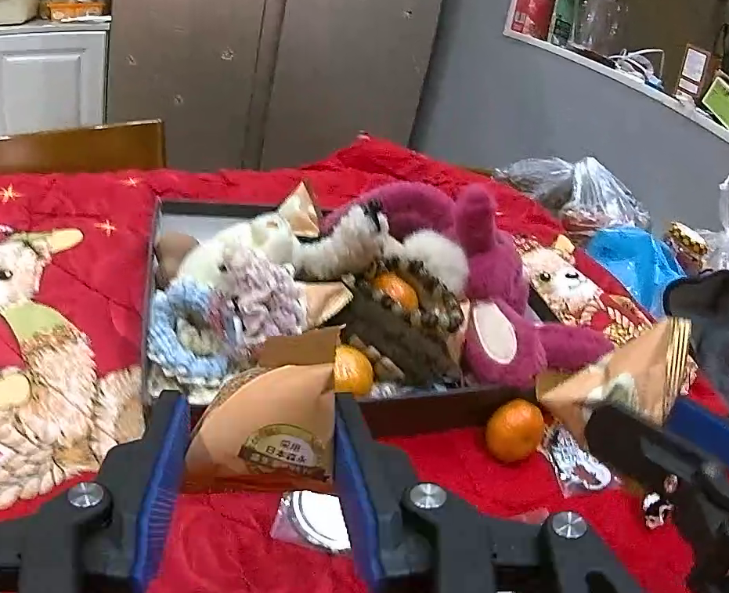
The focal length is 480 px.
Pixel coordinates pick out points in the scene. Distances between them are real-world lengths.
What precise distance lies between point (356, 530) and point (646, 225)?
2.396ft

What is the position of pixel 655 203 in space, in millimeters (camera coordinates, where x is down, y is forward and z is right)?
(-163, 789, 569)

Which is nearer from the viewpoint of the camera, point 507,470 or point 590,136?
point 507,470

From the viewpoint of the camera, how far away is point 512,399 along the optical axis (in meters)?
0.29

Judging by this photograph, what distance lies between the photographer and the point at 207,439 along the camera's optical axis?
105mm

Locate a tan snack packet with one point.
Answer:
[273,424]

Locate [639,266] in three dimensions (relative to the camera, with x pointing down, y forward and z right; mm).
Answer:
(-30, 508, 334)

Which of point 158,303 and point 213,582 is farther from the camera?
point 158,303

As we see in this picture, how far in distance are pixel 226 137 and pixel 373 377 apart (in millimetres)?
1117

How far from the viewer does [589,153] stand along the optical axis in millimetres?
924

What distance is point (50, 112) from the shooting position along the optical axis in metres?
1.28

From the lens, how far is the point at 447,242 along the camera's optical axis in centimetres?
34.4

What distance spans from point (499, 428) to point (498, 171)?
0.61 metres

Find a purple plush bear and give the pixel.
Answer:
(493,298)

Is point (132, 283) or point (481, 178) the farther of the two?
point (481, 178)

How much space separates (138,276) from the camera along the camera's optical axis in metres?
0.33

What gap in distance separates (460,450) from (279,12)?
3.770 ft

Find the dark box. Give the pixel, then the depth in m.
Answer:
[428, 413], 0.276 m

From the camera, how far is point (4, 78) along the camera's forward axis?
1130 millimetres

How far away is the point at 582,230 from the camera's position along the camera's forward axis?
62.5 centimetres
